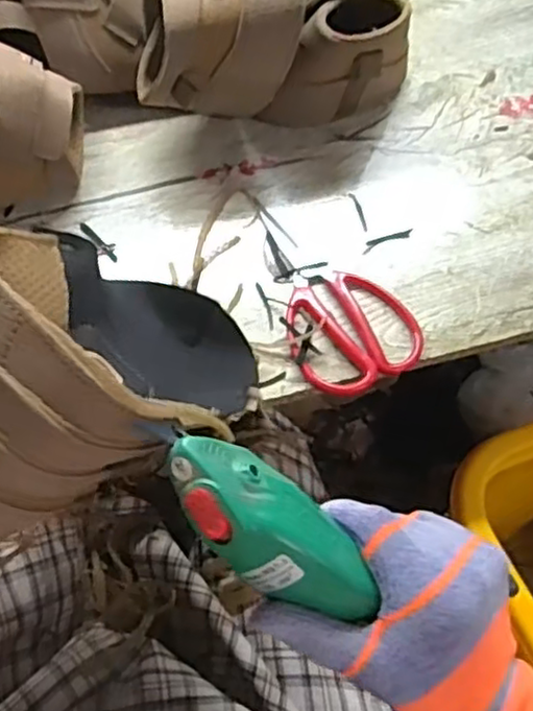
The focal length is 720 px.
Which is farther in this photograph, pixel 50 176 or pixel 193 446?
pixel 50 176

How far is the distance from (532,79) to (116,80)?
40.1 centimetres

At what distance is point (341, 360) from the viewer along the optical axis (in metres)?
0.56

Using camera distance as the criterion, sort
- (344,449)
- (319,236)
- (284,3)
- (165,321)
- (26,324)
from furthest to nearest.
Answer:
(344,449), (319,236), (284,3), (165,321), (26,324)

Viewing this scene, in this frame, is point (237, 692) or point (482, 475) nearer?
point (237, 692)

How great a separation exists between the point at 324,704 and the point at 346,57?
0.49 m

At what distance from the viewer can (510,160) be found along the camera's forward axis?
2.233 feet

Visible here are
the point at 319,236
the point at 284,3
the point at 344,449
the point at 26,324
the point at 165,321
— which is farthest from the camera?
the point at 344,449

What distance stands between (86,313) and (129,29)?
32.7 cm

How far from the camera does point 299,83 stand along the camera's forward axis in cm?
61.8

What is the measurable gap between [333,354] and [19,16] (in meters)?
0.39

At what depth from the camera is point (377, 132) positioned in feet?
2.25

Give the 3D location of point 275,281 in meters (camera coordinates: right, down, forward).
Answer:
(0.007, -0.060, 0.592)

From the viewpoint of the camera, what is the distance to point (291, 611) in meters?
0.32

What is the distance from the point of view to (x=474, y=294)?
60.7 centimetres

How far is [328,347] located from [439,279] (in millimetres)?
120

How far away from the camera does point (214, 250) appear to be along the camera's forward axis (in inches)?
23.80

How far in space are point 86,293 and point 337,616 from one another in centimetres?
22.3

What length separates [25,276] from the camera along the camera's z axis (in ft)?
1.27

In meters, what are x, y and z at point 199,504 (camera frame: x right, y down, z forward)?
(-0.028, 0.062, 0.297)

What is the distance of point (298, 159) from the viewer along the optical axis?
2.169 ft

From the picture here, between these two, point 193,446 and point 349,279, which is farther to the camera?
point 349,279

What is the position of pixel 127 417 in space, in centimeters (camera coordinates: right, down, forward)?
(-5.8, 2.6, 29.6)
